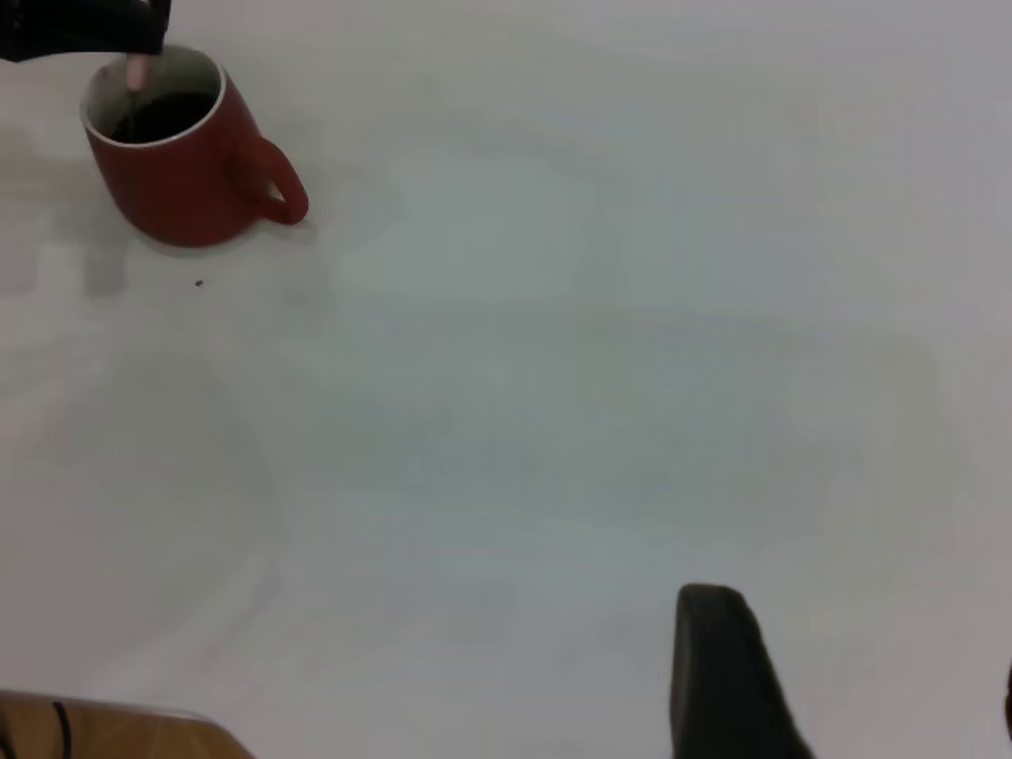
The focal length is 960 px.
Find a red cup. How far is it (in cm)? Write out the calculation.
Pixel: (192, 188)
Edge pixels: (109, 190), (252, 119)
Size in the image = √((252 − 109)² + (190 − 119)²) = 160 px
True size ≈ 8.0 cm
Distance = focal length × true size / size in the image = 960 × 8.0 / 160 = 48.0 cm
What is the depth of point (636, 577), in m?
0.433
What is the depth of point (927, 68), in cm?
58.5
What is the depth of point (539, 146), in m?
0.558
